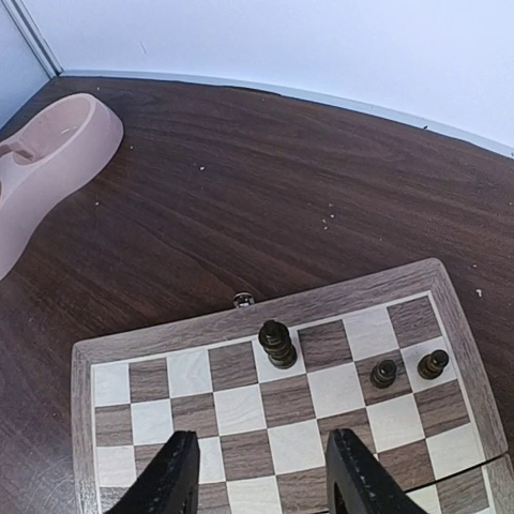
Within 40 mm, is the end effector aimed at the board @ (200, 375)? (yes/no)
no
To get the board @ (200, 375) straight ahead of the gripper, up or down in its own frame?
down
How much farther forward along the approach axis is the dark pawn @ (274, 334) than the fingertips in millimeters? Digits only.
87
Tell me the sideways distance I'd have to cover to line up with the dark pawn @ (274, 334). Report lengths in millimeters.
7 right
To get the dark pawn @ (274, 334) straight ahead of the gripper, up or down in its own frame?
down
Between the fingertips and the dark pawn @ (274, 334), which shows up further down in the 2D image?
the fingertips
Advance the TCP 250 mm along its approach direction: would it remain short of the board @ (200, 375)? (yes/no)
no
